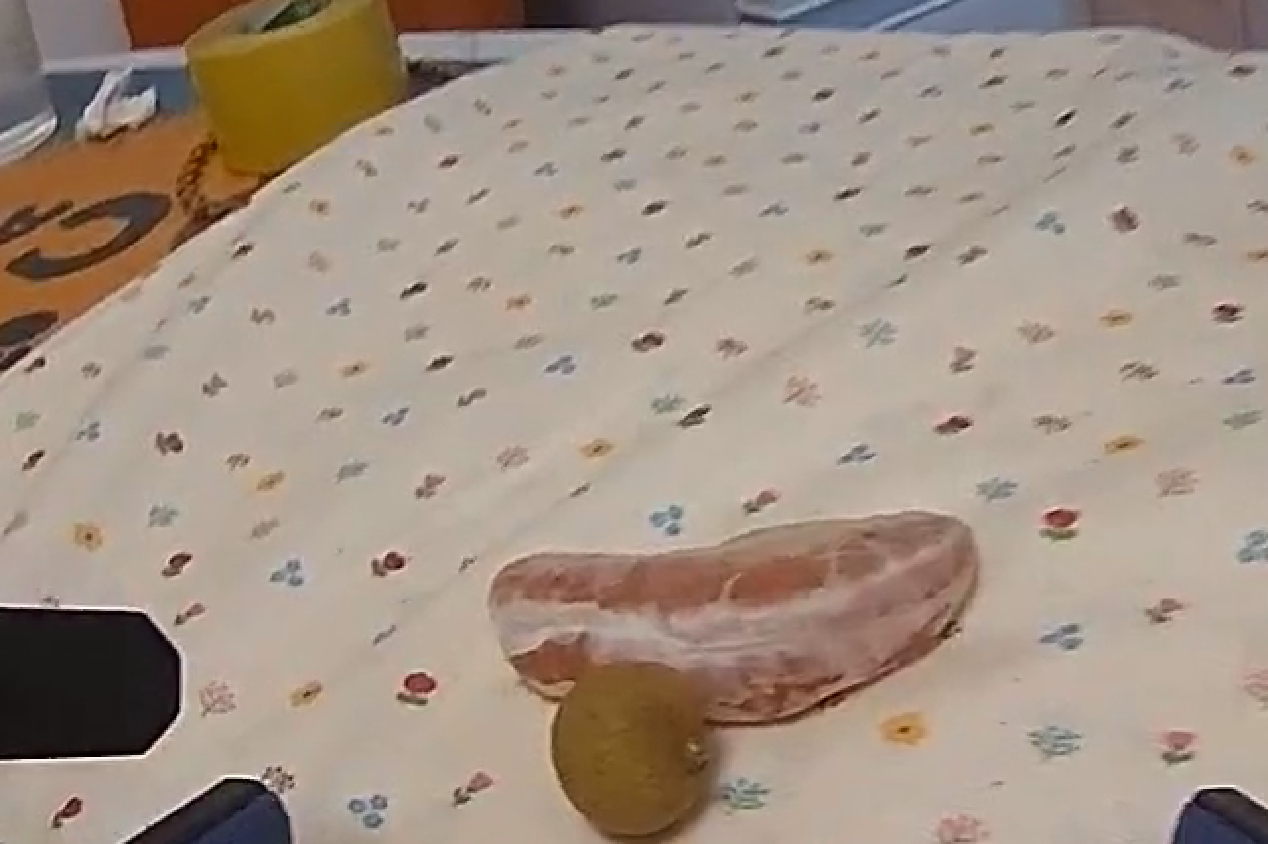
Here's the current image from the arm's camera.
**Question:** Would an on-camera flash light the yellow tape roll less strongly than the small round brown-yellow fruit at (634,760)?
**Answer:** Yes.

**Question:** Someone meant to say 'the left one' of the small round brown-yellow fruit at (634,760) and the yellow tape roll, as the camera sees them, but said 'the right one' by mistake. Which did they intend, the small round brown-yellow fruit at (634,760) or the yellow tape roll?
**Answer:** The yellow tape roll.

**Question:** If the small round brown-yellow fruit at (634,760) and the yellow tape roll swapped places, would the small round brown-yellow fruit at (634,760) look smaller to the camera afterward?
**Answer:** Yes.

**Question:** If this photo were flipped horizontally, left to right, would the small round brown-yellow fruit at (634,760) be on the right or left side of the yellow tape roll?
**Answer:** Left.

